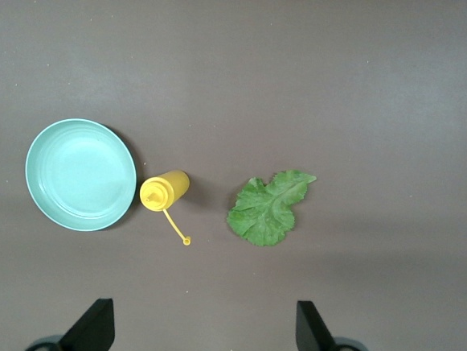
Prompt: Suppose a toss meant for the green lettuce leaf hit the yellow squeeze bottle at pixel (x=163, y=189) instead. Did it go wide to the left or right of the target, as seen by the camera?
Response: left

Prompt: In the camera image, does the yellow squeeze bottle at pixel (x=163, y=189) fail to be on the gripper's left?
Response: no

Prompt: Would the green lettuce leaf survive a crop that discards everything to the right of the gripper?
Response: no

